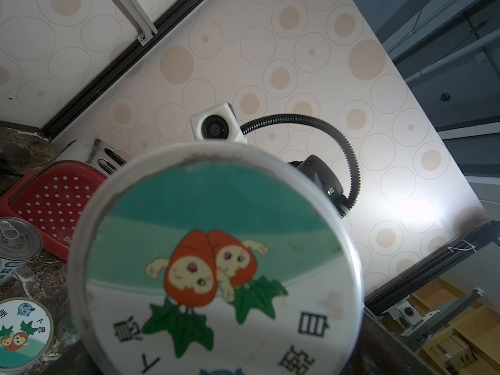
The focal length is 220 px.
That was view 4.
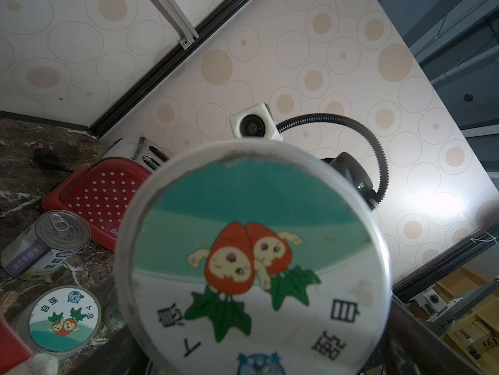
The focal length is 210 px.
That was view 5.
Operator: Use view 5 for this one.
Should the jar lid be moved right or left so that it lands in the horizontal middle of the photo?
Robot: right
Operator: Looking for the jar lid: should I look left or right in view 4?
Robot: left
